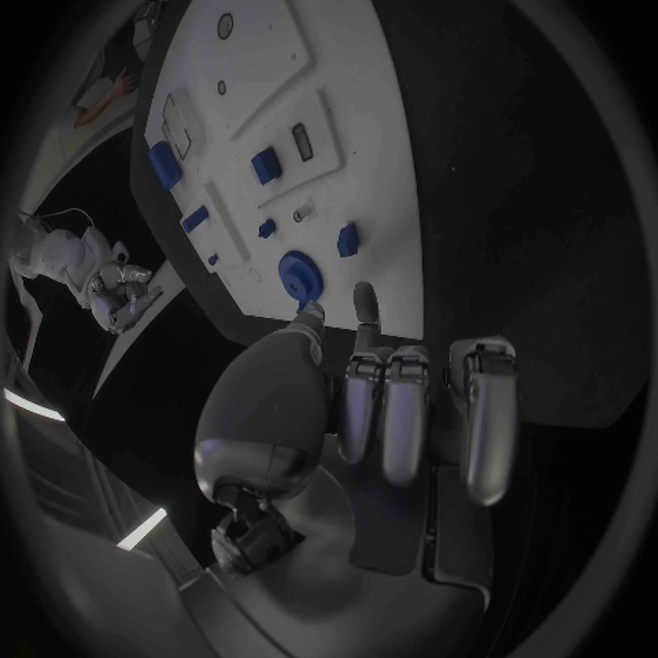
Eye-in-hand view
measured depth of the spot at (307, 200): 16 cm
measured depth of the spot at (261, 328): 42 cm
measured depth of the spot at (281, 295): 29 cm
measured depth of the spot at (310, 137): 11 cm
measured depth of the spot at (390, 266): 17 cm
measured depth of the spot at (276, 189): 16 cm
